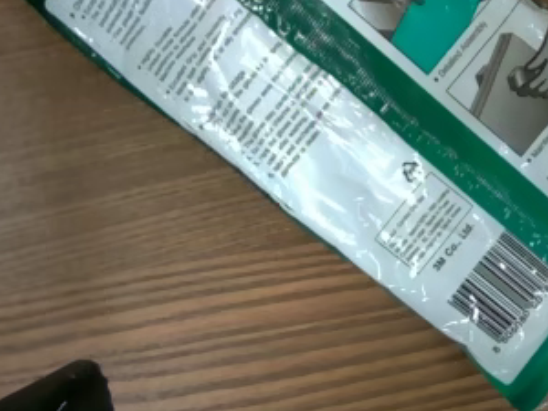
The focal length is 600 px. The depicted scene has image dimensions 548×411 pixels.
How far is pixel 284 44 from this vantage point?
0.715 feet

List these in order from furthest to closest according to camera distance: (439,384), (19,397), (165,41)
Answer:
(439,384), (165,41), (19,397)

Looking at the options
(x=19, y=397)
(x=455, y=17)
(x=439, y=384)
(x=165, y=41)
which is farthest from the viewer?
(x=439, y=384)

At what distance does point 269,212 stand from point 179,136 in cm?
5.0

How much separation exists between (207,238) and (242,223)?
1.5 centimetres

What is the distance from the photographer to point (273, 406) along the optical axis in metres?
0.26

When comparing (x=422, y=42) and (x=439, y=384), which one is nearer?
(x=422, y=42)

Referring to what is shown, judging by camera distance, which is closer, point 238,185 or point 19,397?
point 19,397

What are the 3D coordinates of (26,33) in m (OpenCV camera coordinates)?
(-0.100, -0.072, 0.268)

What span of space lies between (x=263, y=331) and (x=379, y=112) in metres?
0.11

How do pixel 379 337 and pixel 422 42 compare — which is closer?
pixel 422 42

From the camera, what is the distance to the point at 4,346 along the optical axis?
0.27 meters

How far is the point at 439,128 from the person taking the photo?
0.697 ft

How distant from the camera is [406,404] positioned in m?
0.25

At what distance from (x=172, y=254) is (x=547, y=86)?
16.6 cm

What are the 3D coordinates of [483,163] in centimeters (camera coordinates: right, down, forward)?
(7.8, -1.6, 21.3)

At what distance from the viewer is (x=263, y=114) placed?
22.5 cm

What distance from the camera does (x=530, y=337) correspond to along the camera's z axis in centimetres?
22.2

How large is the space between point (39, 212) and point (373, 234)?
138 mm

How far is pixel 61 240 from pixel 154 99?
7.3 centimetres

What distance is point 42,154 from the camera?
26.6 centimetres

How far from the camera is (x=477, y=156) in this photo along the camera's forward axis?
0.21m

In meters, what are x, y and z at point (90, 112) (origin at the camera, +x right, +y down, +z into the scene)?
(-0.074, -0.039, 0.265)
